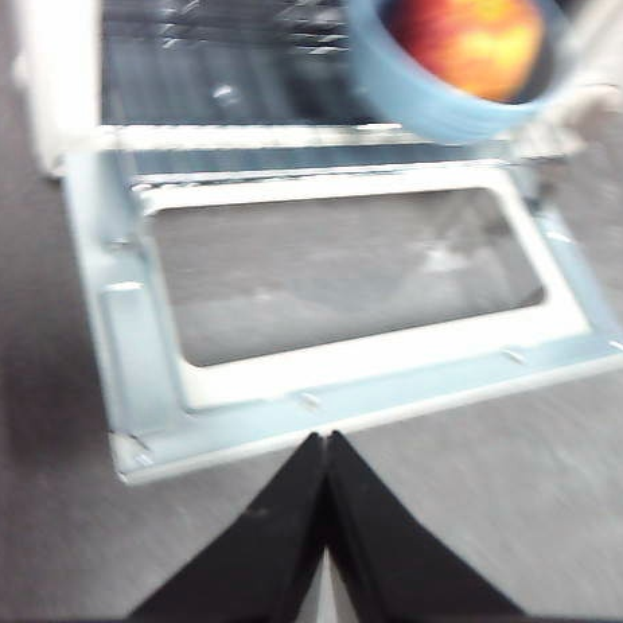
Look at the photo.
[INFO] the cream Toshiba oven from gripper fingertips: 10.0 in
[INFO] sideways move to the apple: right by 2.8 in
[INFO] TCP vertical move in camera frame for the blue bowl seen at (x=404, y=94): up
[INFO] approach-axis distance from the fingertips to the blue bowl: 8.6 in
[INFO] forward gap from the jaw tips along the approach axis to the apple: 8.9 in
[INFO] the blue bowl lateral displacement from the jaws: right by 1.5 in
